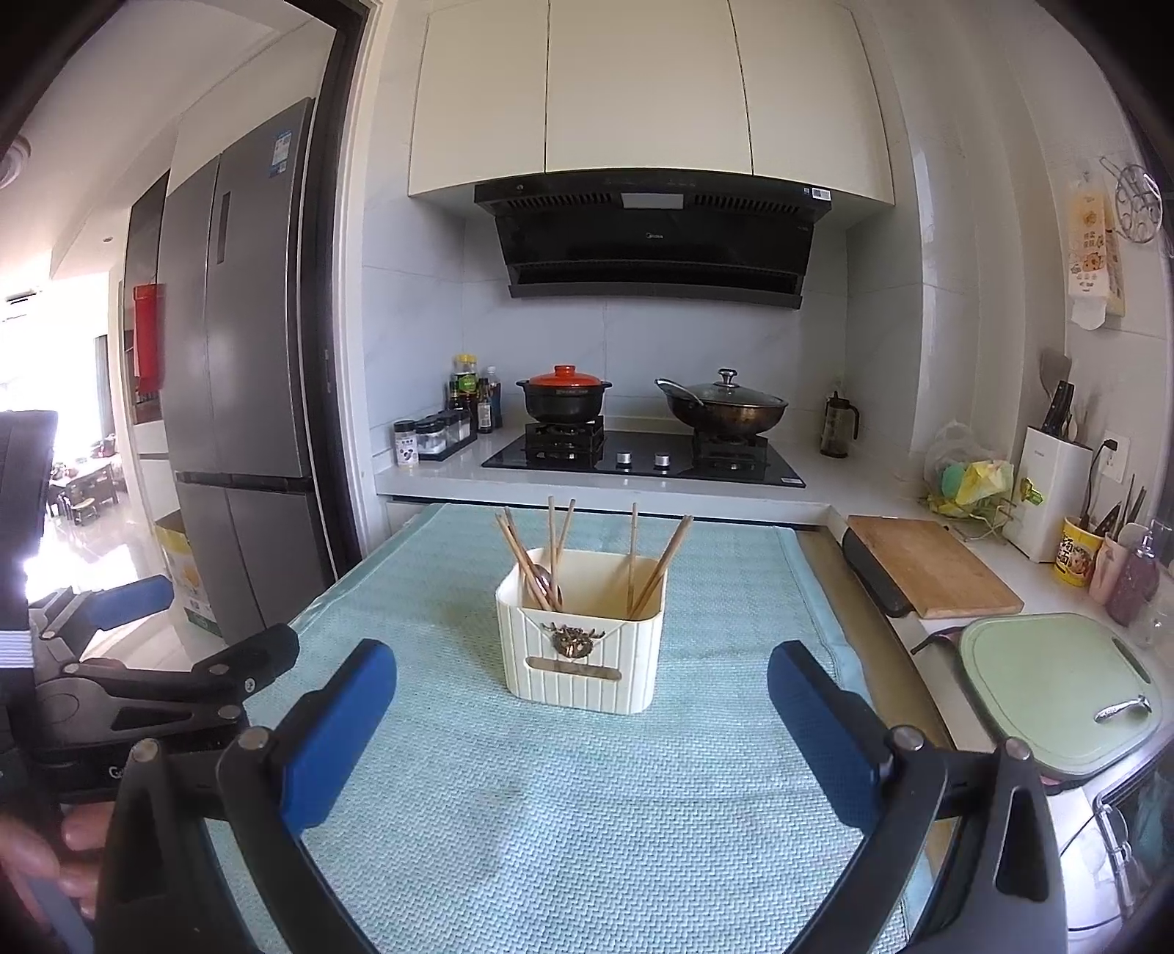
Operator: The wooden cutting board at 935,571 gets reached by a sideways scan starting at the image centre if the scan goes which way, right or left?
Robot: right
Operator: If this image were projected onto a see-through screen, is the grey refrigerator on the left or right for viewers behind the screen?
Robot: right
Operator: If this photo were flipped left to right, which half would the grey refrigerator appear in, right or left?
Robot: right
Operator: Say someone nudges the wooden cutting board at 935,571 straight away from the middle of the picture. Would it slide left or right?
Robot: right
